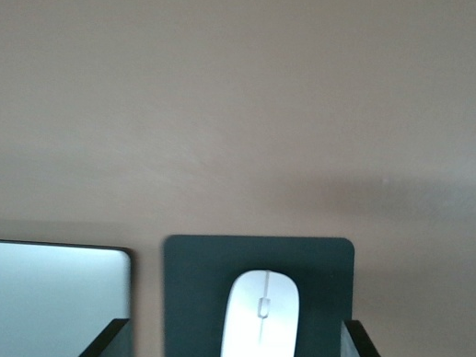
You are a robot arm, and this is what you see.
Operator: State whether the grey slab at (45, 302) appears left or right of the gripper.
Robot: left
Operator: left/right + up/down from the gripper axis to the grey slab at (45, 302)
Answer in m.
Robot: 0.172 metres to the left, 0.033 metres down
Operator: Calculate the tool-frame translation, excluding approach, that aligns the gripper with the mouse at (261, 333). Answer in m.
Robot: 0.012 metres to the right, 0.051 metres down
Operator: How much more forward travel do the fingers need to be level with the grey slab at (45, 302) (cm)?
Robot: ~13.4 centimetres
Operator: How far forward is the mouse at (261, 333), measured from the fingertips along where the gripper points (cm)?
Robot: ~11.5 centimetres
